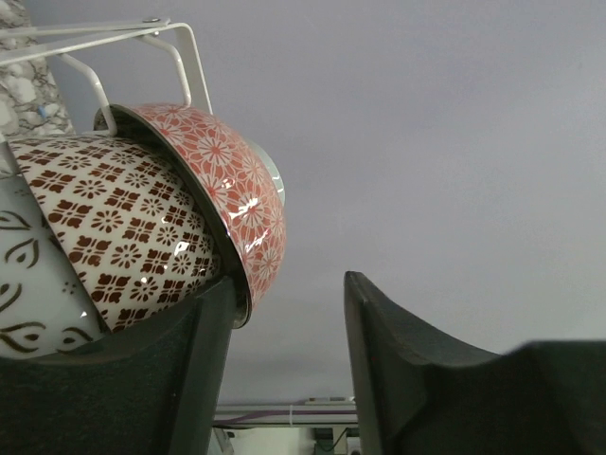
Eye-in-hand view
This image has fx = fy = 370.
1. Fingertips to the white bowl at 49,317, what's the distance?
Approx. 8.0 centimetres
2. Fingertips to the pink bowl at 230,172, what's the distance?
Approx. 4.7 centimetres
